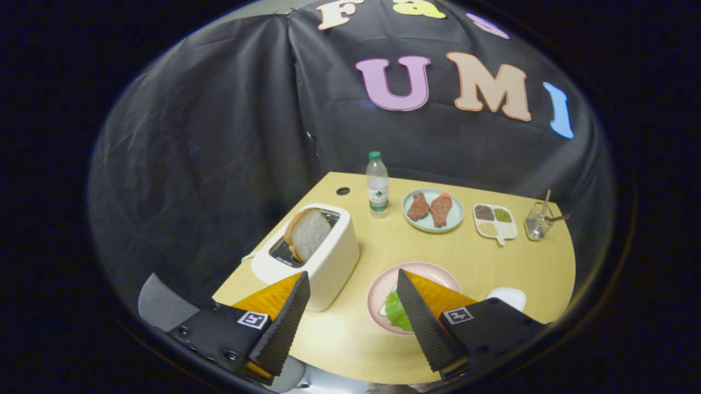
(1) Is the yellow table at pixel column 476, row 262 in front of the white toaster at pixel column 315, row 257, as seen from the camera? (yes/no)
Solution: No
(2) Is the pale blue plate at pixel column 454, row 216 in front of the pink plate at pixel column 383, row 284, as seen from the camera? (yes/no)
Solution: No
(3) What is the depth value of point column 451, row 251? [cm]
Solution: Point column 451, row 251 sits about 42.1 cm away.
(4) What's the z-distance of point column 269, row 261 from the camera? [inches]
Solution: Point column 269, row 261 sits about 9.9 in away.
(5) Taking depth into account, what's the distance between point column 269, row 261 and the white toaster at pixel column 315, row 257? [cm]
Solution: Straight line: 7.7 cm.
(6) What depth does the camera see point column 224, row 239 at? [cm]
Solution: Maybe 57.4 cm.
